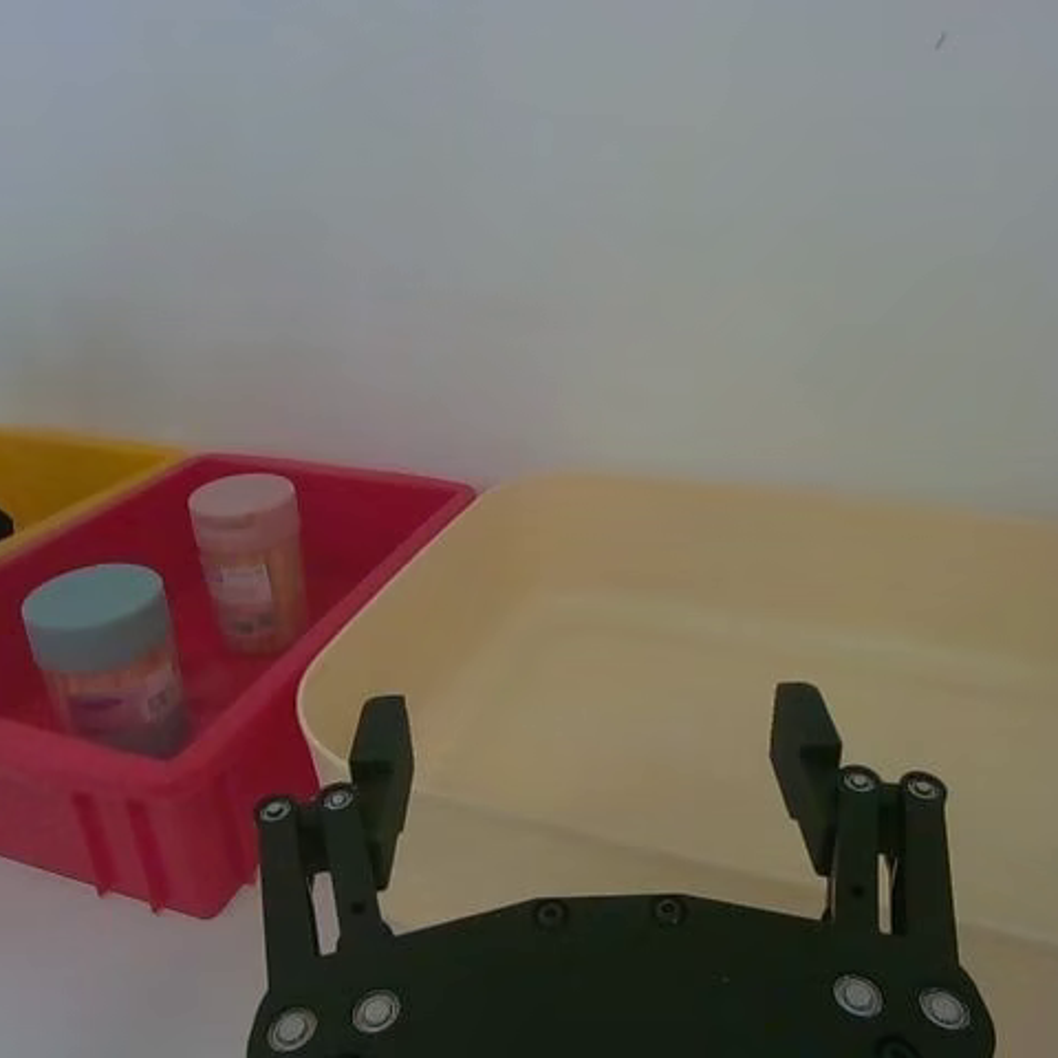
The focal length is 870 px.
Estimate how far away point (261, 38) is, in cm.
41.8
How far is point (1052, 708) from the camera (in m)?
0.40
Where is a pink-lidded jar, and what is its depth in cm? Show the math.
Location: (241, 512)
Endpoints: (237, 477), (272, 650)
Span in pixels = sqrt((272 - 237)^2 + (650 - 477)^2) = 177 px
Real span ≈ 8.7 cm
Depth = focal length * real span / span in pixels = 870 * 8.7 / 177 = 42.8 cm
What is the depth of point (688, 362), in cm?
43.1
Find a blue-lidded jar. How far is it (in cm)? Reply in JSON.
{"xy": [100, 618], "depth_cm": 31.3}
